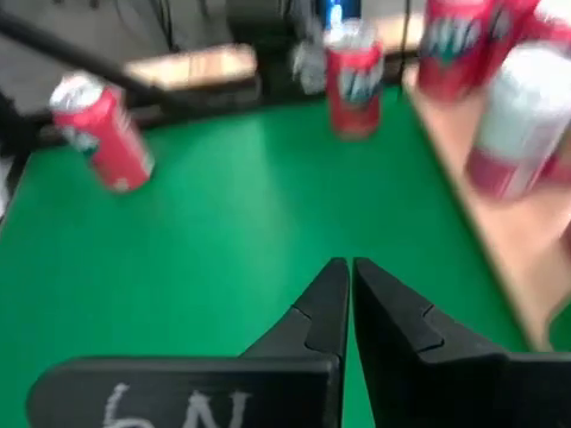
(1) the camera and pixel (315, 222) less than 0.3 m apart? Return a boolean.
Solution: false
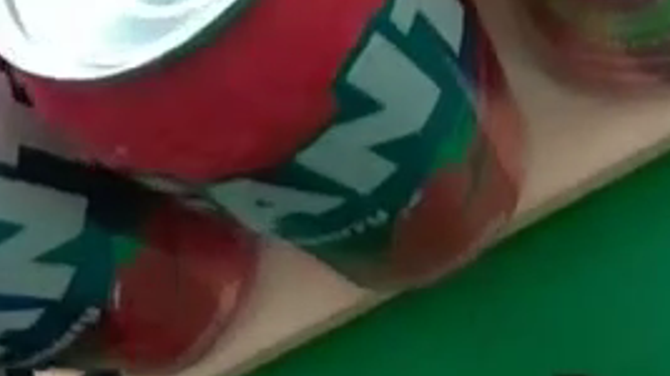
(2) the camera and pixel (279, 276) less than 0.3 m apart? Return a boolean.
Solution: true
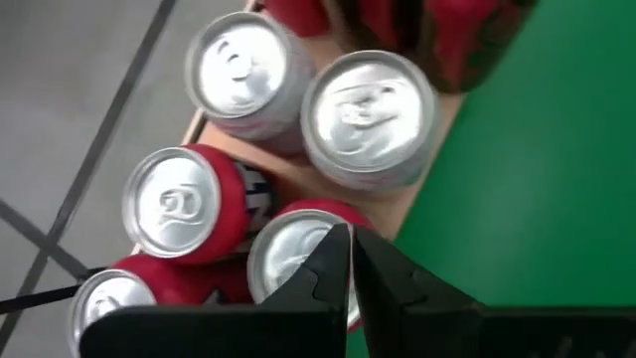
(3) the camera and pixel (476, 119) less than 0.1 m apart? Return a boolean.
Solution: false
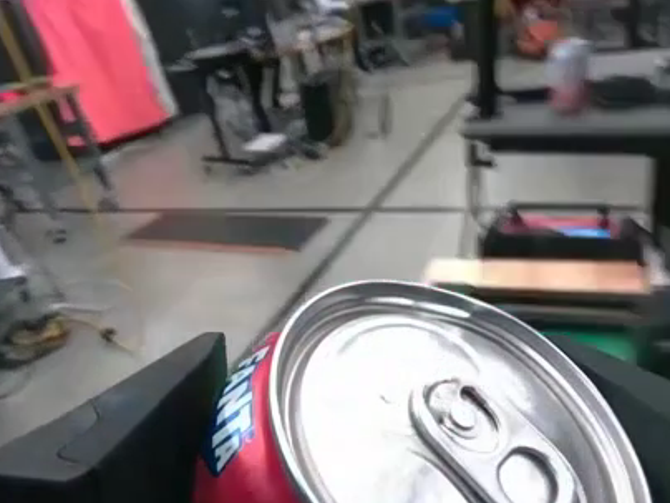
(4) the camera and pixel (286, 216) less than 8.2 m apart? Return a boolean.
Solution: true
